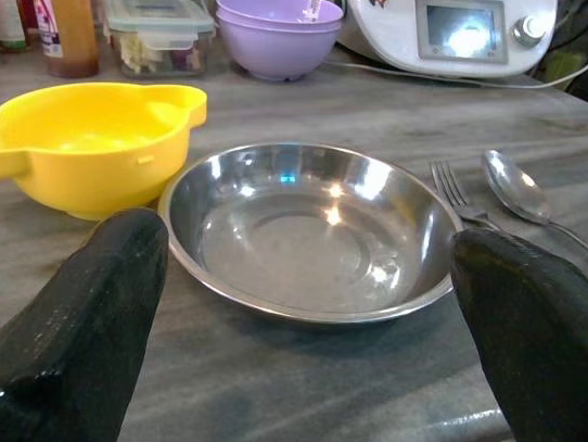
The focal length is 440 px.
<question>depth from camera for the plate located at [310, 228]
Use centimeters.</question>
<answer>around 26.7 centimeters</answer>
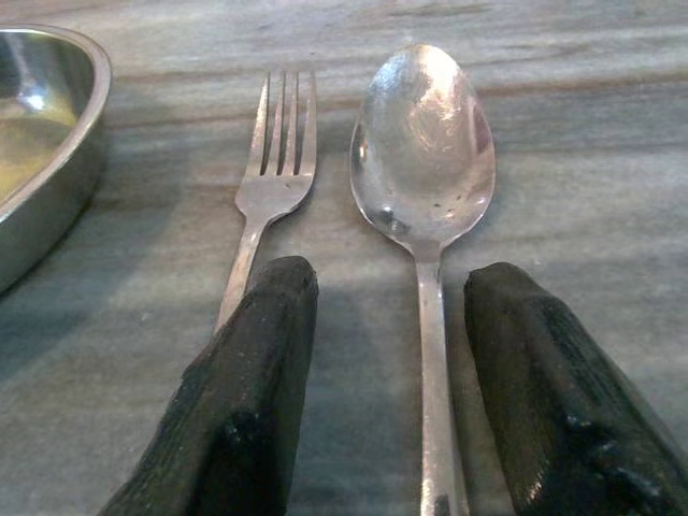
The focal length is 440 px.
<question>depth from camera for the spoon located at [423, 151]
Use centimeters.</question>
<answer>around 12.1 centimeters</answer>
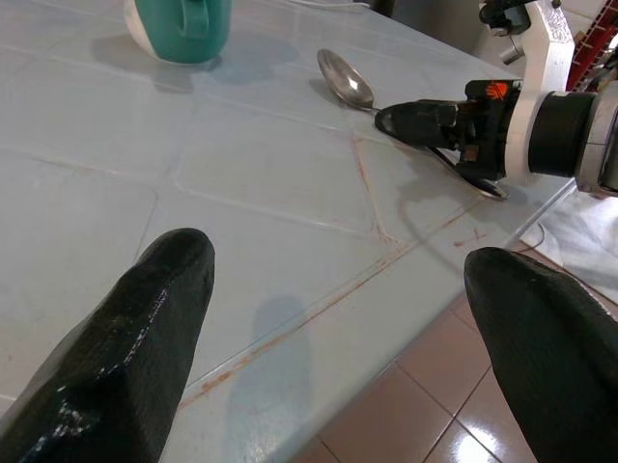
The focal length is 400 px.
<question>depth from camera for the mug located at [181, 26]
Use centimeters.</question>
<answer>around 26.4 centimeters</answer>
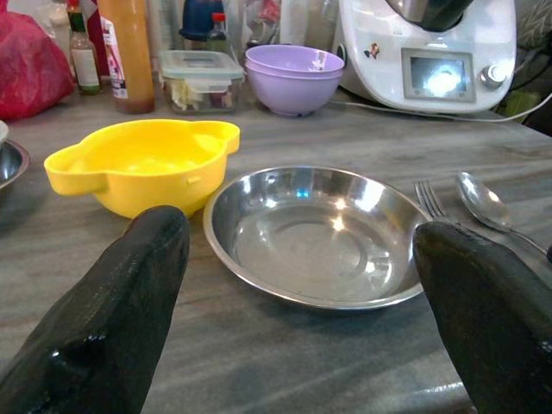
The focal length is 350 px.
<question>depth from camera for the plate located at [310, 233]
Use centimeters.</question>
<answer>around 26.9 centimeters</answer>
